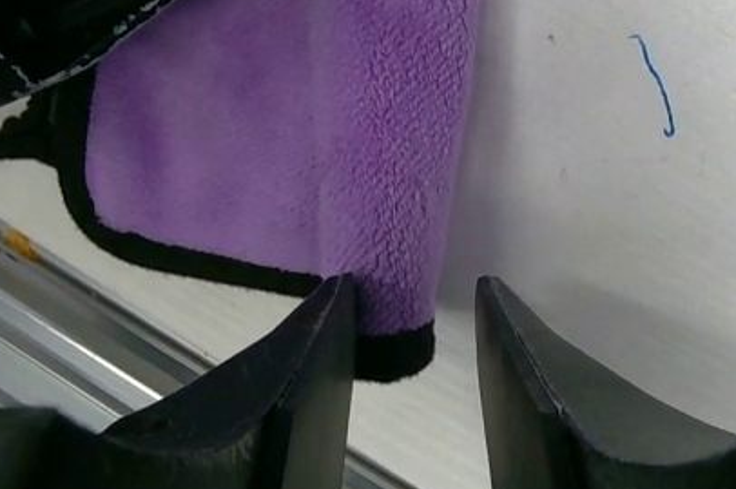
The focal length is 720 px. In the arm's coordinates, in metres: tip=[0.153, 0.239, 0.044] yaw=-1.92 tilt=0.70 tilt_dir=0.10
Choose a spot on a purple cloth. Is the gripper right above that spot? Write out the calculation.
Purple cloth: pixel (274, 125)
Spot straight below the gripper: (414, 294)
Error right in the picture ≈ -0.047 m
Error up in the picture ≈ 0.030 m
Picture right, in the arm's axes = (cos(yaw), sin(yaw)) = (cos(-1.92), sin(-1.92)) = (-0.342, -0.940)
Picture up, in the arm's axes = (-sin(yaw), cos(yaw)) = (0.940, -0.342)
Move = error right * picture right + error up * picture up = -0.047 * (-0.342, -0.940) + 0.030 * (0.940, -0.342) = (0.044, 0.034) m
New position = tip + move = (0.153, 0.239) + (0.044, 0.034) = (0.197, 0.273) m
Distance to move = sqrt(0.044^2 + 0.034^2) = 0.056 m
Lined up (within 0.02 m)? 0.056 >= 0.02, so no
